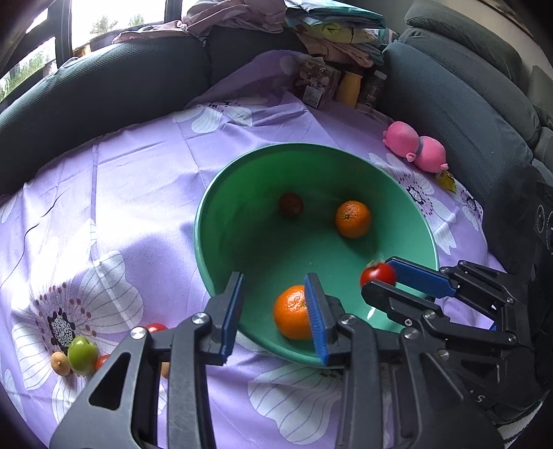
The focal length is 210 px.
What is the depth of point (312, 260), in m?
0.217
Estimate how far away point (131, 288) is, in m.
0.153
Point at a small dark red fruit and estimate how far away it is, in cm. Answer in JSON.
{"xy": [291, 204], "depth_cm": 23.3}
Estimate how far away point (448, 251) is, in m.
0.269
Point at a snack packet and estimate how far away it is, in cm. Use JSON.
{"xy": [316, 81], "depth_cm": 42.1}
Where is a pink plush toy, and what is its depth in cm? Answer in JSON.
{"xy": [416, 147], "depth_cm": 39.3}
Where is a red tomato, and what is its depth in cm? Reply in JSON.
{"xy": [377, 274], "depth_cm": 12.5}
